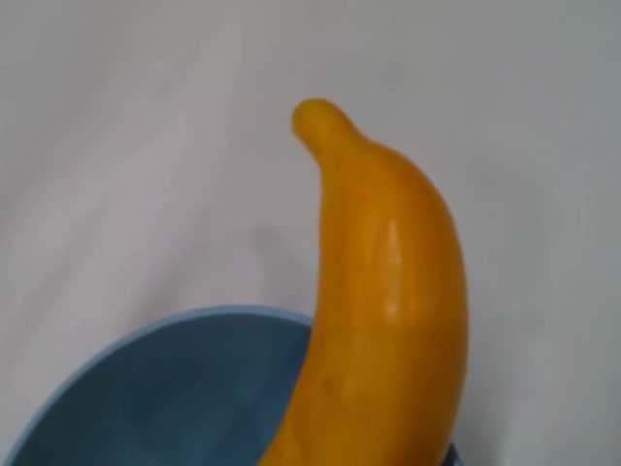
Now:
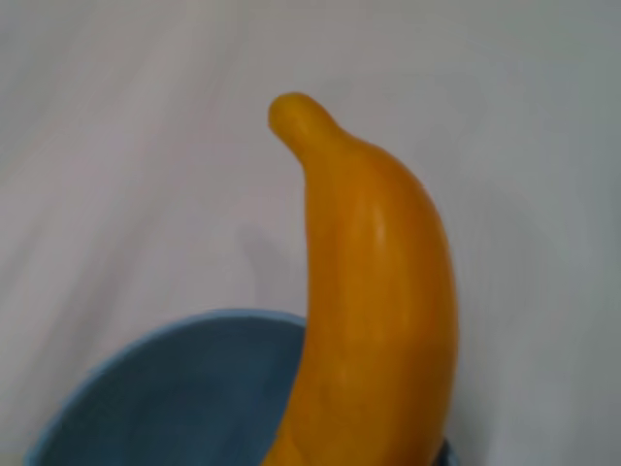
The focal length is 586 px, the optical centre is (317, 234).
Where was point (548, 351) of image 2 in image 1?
[565, 401]
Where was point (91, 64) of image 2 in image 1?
[119, 90]
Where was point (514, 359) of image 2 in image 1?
[532, 408]
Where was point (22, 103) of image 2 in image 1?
[52, 127]
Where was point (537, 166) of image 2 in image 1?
[557, 214]
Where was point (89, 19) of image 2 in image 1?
[116, 44]
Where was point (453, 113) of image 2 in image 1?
[475, 155]
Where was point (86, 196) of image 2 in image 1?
[116, 225]
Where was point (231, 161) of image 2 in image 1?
[257, 196]
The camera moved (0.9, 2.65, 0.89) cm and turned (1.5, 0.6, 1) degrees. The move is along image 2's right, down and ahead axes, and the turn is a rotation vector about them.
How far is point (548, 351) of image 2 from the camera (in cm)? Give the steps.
In image 1: (565, 401)
Lens distortion: small
With the camera's turn undone = (565, 401) rotated by (-1.5, -0.6, -1) degrees = (563, 413)
Parallax in y = 413 - 351 = 62 px
Pixels from centre = 413 - 234 = 179 px
Depth = (focal length × move down - pixels from centre × move ahead) / parallax = (586 × 2.65 - 179 × 0.89) / 62 = (1552.9 - 159.31) / 62 = 1393.59 / 62 = 22.5 cm
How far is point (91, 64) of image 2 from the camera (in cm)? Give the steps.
In image 1: (119, 90)
Lens distortion: small
With the camera's turn undone = (119, 90) rotated by (-1.5, -0.6, -1) degrees = (111, 109)
Parallax in y = 109 - 64 = 45 px
Pixels from centre = 109 - 234 = -125 px
Depth = (focal length × move down - pixels from centre × move ahead) / parallax = (586 × 2.65 - (-125) × 0.89) / 45 = (1552.9 - (-111.25)) / 45 = 1664.15 / 45 = 37.0 cm
